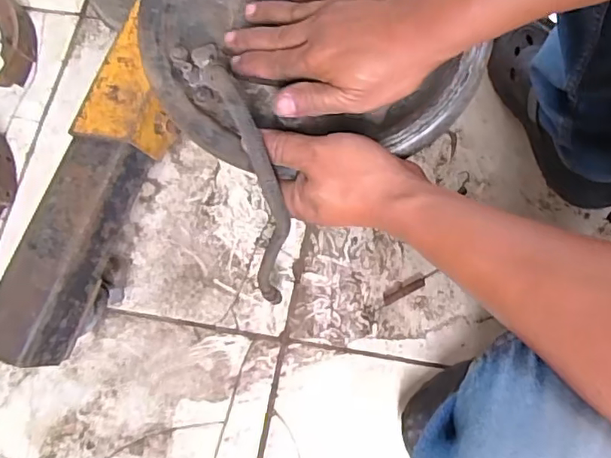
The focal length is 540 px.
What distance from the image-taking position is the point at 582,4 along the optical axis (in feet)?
0.96

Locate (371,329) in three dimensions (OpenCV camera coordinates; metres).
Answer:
(0.083, 0.120, 0.661)

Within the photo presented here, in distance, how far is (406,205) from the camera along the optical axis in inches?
12.78

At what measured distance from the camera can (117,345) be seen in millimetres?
719

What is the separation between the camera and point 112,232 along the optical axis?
0.62 metres

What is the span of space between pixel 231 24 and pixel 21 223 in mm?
485

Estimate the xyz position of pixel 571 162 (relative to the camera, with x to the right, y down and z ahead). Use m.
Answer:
(0.299, -0.074, 0.562)

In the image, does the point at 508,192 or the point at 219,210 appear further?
the point at 219,210

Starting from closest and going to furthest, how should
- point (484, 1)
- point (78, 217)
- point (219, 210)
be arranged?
point (484, 1)
point (78, 217)
point (219, 210)

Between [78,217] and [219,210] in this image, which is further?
[219,210]

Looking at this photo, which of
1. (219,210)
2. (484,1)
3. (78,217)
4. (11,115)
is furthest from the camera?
(11,115)

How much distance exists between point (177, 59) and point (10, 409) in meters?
0.52

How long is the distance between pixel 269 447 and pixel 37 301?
0.29 meters

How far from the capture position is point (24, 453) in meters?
0.71

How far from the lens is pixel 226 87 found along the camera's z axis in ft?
1.17

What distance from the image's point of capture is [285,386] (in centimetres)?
67.1

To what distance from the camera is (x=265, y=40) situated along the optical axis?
396 mm

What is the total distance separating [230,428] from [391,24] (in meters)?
0.52

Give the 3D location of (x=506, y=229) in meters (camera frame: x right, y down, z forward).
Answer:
(0.113, 0.000, 0.288)

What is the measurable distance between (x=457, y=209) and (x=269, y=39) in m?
0.19

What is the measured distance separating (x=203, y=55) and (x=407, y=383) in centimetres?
43.2

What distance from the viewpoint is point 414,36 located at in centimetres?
32.6

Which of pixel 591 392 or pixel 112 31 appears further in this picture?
pixel 112 31
